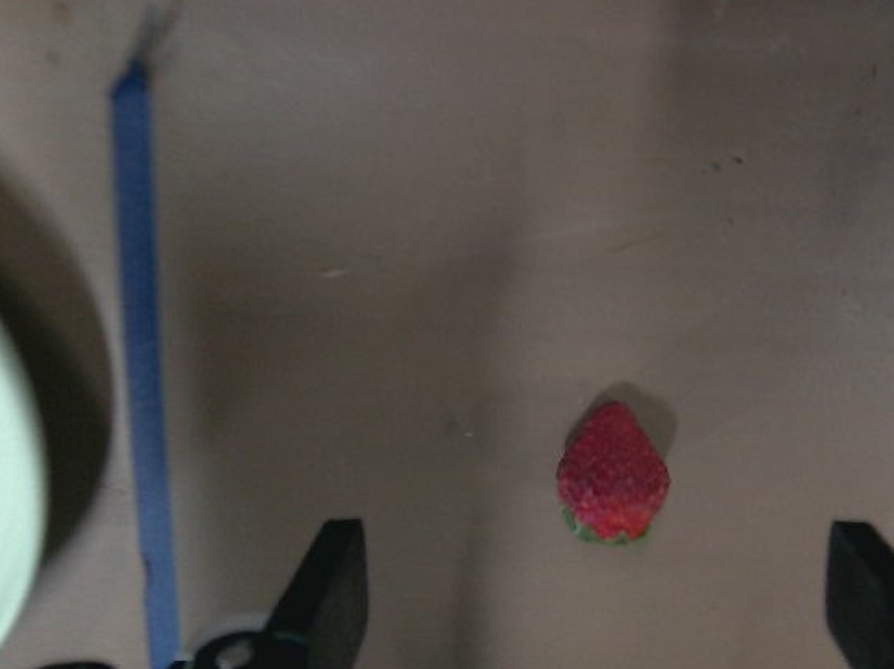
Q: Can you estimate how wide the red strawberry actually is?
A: Approx. 3 centimetres.
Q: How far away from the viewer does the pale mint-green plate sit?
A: Approx. 20 centimetres.
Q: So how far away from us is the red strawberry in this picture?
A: Approx. 22 centimetres.
